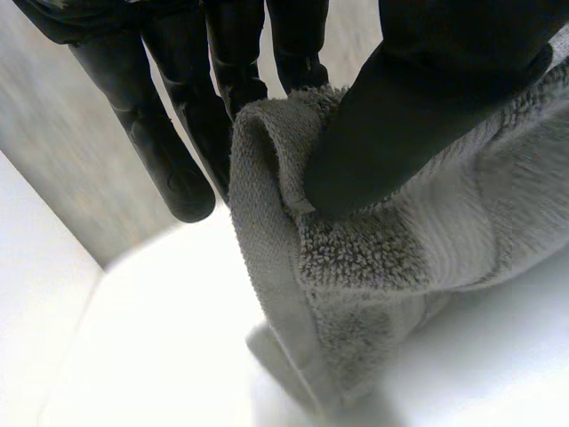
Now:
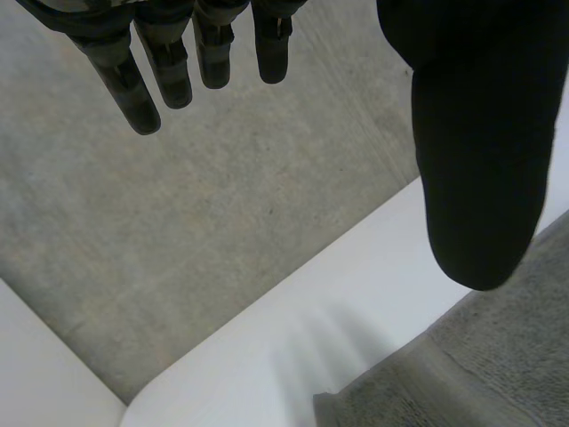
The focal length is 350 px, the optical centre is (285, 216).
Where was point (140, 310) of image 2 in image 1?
[118, 204]
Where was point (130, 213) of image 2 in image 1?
[117, 132]
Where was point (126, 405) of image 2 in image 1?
[103, 268]
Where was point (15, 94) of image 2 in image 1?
[30, 20]
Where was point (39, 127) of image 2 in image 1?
[49, 51]
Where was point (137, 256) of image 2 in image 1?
[119, 165]
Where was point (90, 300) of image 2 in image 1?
[80, 191]
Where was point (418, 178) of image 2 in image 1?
hidden
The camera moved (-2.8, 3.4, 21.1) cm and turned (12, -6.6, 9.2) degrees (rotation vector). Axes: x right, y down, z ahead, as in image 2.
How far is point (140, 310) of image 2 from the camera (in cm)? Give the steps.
Match in image 1: (118, 204)
Lens distortion: small
Without the rotation = (118, 204) rotated by (-12, 6.6, -9.2) degrees = (168, 300)
Parallax in x = 168 - 140 = 28 px
Pixels from centre = 168 - 285 = -117 px
Depth = (focal length · move right - pixels from centre · move ahead) / parallax = (350 · (-2.8) - (-117) · 21.1) / 28 = (-980 - (-2468.7)) / 28 = 1488.7 / 28 = 53.2 cm
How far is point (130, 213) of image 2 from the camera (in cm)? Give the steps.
Match in image 1: (117, 132)
Lens distortion: small
Without the rotation = (117, 132) rotated by (-12, 6.6, -9.2) degrees = (162, 232)
Parallax in x = 162 - 130 = 32 px
Pixels from centre = 162 - 285 = -123 px
Depth = (focal length · move right - pixels from centre · move ahead) / parallax = (350 · (-2.8) - (-123) · 21.1) / 32 = (-980 - (-2595.3)) / 32 = 1615.3 / 32 = 50.5 cm
